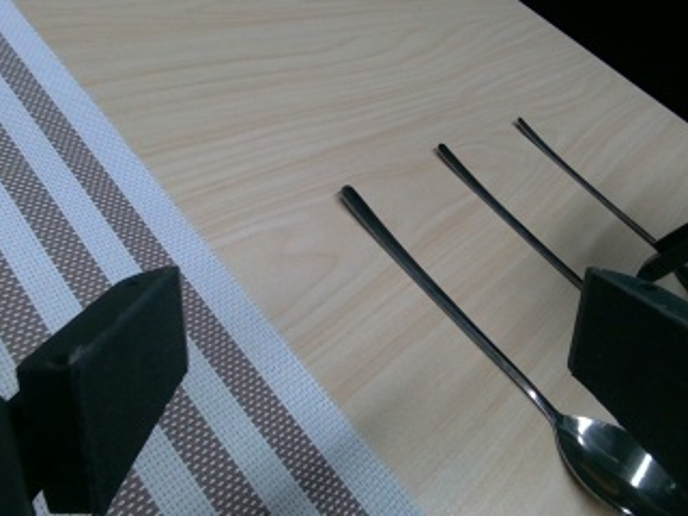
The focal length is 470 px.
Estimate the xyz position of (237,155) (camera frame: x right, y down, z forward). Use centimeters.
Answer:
(-5.0, -4.7, 21.6)

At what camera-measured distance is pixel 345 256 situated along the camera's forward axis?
201mm

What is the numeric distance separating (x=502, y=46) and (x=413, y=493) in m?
0.40

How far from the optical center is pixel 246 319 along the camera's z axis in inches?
6.56

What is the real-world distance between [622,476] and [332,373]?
11.3 centimetres

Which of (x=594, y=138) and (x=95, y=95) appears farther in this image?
(x=594, y=138)

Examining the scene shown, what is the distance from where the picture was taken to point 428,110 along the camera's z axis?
304 mm

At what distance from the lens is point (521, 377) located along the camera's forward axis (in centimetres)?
19.1

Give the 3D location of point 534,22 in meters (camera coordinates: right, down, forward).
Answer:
(0.202, -0.250, 0.495)

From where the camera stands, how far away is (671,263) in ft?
0.68

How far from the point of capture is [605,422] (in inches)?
7.33

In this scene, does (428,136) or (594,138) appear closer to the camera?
(428,136)

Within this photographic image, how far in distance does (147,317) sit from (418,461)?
11.5cm

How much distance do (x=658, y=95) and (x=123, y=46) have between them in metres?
0.55

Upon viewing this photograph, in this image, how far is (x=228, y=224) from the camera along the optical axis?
0.19 metres

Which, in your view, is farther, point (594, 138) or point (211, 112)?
point (594, 138)

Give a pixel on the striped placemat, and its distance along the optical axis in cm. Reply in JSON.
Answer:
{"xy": [9, 213], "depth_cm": 16.0}

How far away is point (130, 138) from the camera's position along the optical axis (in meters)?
0.20
